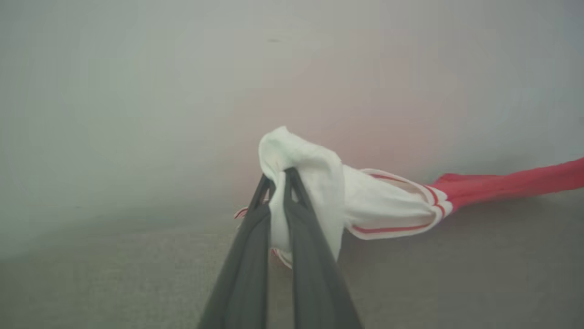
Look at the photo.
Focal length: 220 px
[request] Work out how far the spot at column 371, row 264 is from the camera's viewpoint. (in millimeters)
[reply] 219mm.
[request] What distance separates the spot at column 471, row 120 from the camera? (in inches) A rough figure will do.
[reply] 16in.
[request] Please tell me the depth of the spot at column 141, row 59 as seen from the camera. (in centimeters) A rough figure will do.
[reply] 27cm.
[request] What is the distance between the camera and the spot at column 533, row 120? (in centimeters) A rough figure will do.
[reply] 44cm.
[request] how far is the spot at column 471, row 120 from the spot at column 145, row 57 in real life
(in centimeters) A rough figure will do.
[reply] 54cm.
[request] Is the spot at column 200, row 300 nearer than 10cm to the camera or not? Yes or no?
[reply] No.
